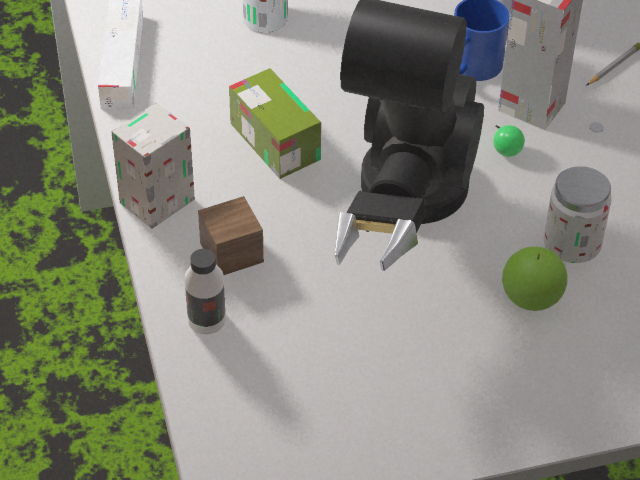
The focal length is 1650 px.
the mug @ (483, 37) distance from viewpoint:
2.28 meters
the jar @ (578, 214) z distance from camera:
2.05 meters
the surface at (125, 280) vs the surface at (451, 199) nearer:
the surface at (451, 199)
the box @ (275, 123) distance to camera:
2.18 meters
